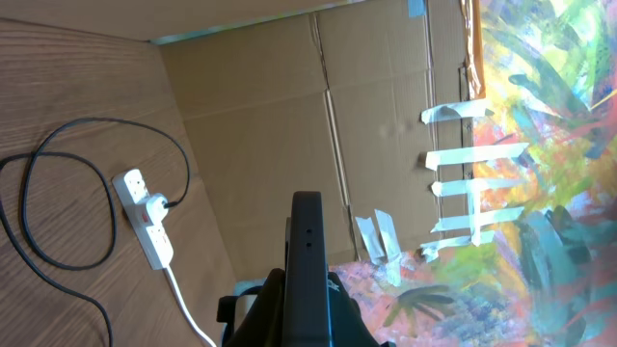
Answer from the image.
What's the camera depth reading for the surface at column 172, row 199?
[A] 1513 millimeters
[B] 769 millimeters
[B]
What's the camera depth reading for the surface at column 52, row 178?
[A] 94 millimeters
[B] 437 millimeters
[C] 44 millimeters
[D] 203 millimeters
[B]
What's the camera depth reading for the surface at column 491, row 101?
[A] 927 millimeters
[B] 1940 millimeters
[A]
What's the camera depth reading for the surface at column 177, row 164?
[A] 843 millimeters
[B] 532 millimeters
[A]
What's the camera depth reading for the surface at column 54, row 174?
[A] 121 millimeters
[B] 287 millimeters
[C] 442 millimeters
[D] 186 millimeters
[C]
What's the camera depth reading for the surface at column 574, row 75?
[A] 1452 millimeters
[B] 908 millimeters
[B]
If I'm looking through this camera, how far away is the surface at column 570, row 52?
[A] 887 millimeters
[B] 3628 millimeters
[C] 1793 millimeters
[A]
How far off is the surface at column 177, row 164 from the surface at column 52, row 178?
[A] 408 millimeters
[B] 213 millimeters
[A]
